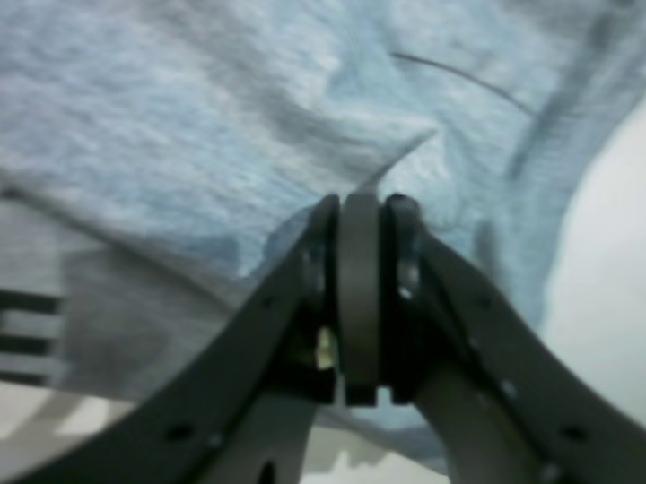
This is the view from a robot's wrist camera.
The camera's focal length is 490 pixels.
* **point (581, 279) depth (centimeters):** 18.8
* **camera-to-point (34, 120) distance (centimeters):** 13.5
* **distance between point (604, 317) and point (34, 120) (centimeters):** 20.9
